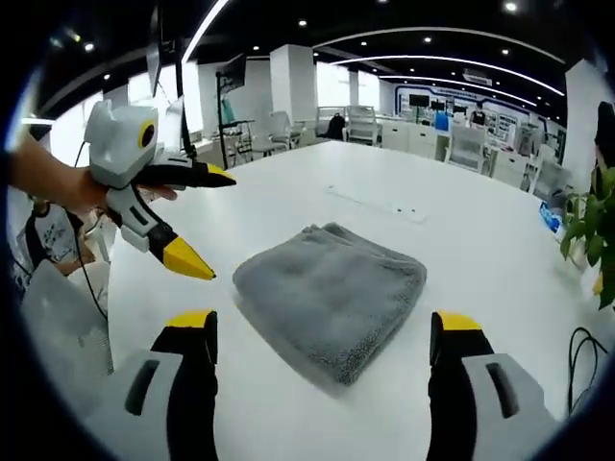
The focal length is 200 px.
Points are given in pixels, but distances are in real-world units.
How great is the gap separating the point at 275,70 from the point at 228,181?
4.929 metres

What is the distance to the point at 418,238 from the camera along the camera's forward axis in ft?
1.085

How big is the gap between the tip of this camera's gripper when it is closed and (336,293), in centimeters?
8.0

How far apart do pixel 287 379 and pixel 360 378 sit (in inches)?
2.79

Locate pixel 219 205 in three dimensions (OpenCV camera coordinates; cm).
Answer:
(-26.1, -4.9, 49.1)

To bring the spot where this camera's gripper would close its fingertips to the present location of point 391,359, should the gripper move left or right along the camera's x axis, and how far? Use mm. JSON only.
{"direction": "right", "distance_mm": 64}

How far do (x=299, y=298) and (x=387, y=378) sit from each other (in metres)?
0.128

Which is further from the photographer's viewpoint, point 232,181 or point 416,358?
point 232,181

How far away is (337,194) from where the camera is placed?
50.1 cm

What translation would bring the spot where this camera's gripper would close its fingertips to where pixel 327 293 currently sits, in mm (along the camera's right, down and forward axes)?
(-2, 19, 79)

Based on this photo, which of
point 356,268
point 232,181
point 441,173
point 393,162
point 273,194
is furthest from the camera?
point 393,162

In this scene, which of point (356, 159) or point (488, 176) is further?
point (488, 176)

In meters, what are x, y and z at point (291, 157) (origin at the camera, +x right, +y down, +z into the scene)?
(-0.119, -0.299, 0.873)

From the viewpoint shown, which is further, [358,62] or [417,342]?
[358,62]

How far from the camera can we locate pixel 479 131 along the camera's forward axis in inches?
65.38

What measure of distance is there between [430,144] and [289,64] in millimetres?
3428

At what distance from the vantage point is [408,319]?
0.663 feet

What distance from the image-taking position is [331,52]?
13.534 feet

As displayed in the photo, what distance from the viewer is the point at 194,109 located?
330.1cm

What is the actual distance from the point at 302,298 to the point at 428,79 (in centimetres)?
802.7

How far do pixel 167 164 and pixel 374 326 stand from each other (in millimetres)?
281

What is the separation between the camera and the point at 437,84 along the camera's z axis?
4.902m

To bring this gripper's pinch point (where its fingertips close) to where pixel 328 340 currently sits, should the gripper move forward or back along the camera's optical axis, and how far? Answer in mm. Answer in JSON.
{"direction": "forward", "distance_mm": 31}

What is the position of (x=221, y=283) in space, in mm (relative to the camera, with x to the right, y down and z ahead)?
(-142, 89, 264)

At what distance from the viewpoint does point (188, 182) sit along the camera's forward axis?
215 mm

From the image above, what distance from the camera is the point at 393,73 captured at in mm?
5585

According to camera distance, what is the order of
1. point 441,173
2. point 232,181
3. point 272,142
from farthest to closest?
point 272,142 → point 441,173 → point 232,181
